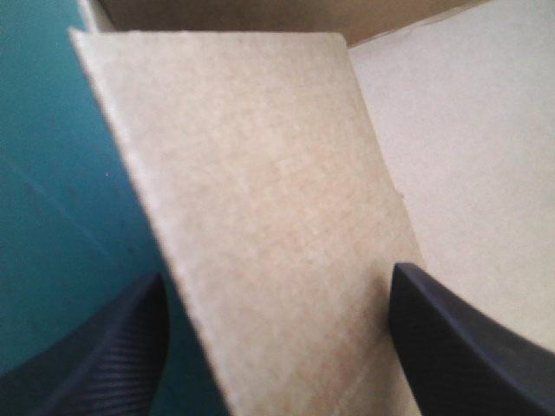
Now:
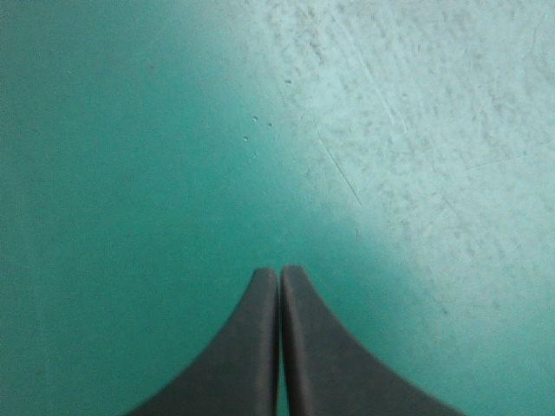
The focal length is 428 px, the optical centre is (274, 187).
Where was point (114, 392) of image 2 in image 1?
out of view
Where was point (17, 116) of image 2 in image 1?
out of view
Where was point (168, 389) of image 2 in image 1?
on the gripper
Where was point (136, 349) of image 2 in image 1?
out of view
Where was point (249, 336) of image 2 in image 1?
on the gripper
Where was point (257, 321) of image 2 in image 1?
on the gripper
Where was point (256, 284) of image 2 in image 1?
on the gripper
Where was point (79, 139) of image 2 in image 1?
out of view
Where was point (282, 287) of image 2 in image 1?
on the gripper
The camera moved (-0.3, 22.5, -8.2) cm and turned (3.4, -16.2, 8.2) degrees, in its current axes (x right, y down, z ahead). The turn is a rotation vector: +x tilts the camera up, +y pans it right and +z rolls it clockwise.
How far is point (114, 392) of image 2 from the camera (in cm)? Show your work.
Match in image 1: out of view, so can't triangulate
Estimated depth ≈ 27.1 cm
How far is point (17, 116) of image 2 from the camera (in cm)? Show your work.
Match in image 1: out of view, so can't triangulate
Estimated depth ≈ 30.4 cm
